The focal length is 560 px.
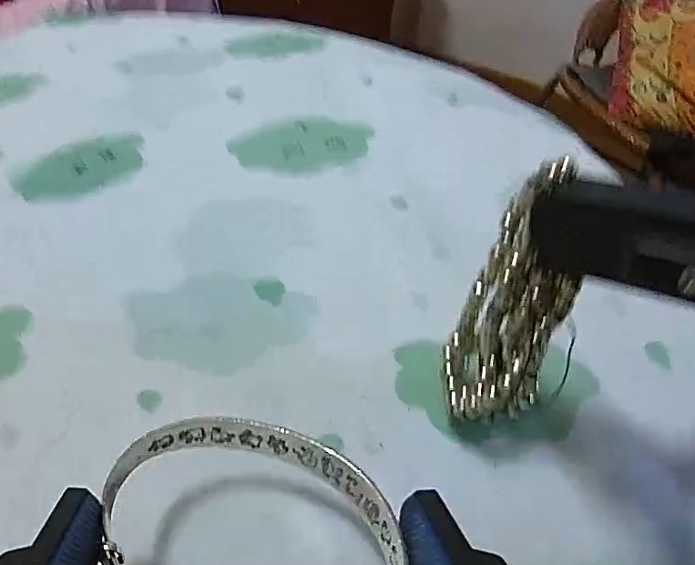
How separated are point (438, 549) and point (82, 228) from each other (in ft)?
0.607

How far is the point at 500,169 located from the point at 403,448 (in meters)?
0.162

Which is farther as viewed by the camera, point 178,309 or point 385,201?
point 385,201

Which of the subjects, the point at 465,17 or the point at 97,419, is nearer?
the point at 97,419

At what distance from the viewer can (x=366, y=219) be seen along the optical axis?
23.2 cm

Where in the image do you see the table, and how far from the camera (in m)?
(334, 108), 0.293 m

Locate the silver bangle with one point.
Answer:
(257, 550)

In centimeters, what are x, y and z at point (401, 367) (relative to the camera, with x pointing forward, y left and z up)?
(18.1, -1.8, -2.7)

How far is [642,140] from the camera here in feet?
2.730

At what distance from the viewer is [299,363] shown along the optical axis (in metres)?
0.176

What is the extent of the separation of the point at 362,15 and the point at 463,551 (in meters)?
1.507

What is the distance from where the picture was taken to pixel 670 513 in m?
0.147

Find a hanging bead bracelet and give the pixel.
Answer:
[512,318]

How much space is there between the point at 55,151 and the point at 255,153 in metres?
0.100

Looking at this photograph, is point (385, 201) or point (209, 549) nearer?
point (209, 549)

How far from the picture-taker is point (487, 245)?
0.229 m

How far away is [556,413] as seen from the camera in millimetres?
173

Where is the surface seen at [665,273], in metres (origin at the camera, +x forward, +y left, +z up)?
(0.094, -0.060, 0.003)

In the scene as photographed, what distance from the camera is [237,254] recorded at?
20.8cm

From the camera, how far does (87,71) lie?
0.304 meters
